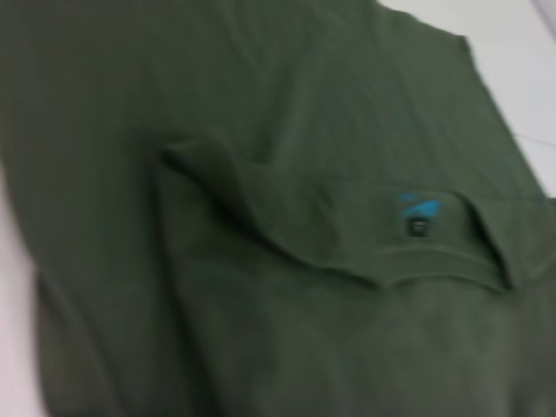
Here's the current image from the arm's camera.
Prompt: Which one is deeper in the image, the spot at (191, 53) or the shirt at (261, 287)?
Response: spot at (191, 53)

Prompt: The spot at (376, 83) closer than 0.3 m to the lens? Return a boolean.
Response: False

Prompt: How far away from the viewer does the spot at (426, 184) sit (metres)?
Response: 0.424

